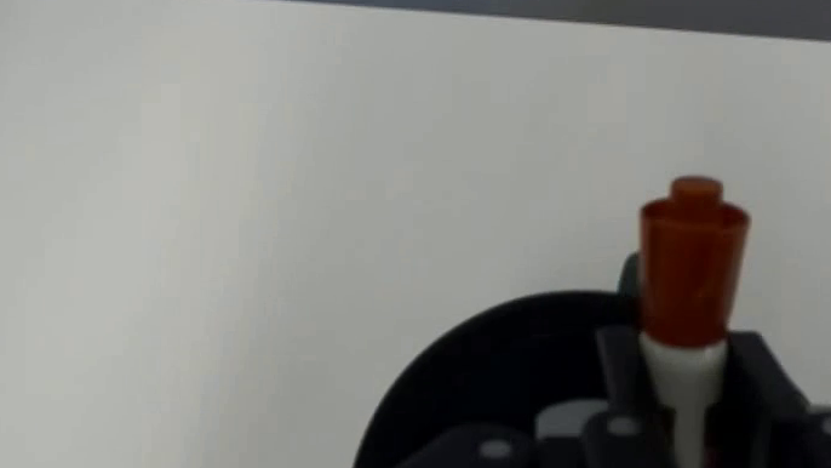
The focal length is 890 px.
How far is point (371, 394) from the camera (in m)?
0.283
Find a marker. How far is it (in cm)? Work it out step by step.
Location: (689, 222)
Edges: (640, 325), (726, 337)
Apparent span = √((726 − 640)² + (337 − 325)²) = 87 px
Real span ≈ 1.5 cm
Distance = focal length × real span ÷ apparent span = 890 × 1.5 ÷ 87 = 15.3 cm
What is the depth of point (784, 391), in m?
0.142
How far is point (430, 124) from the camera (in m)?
0.337
